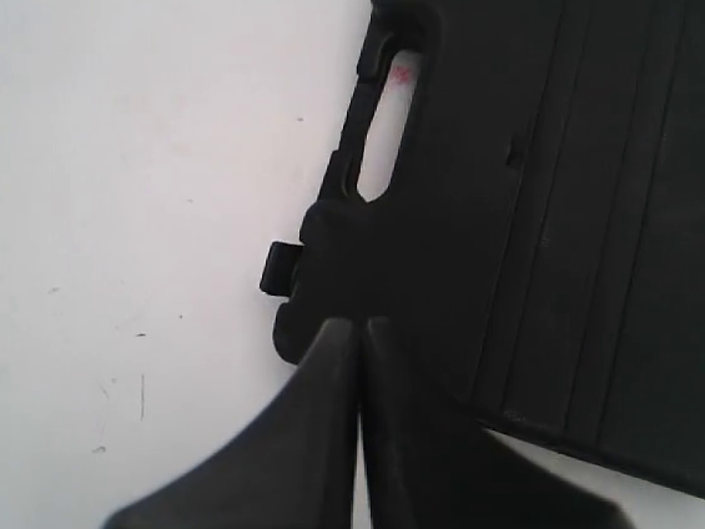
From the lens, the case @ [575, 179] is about 27 centimeters away.
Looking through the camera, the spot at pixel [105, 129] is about 41 centimeters away.
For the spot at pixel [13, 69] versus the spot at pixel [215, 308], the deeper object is the spot at pixel [13, 69].
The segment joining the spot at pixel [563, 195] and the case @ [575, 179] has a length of 1 centimeter.
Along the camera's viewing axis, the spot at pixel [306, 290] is 30 centimeters out.
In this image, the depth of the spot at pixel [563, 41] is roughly 28 centimeters.
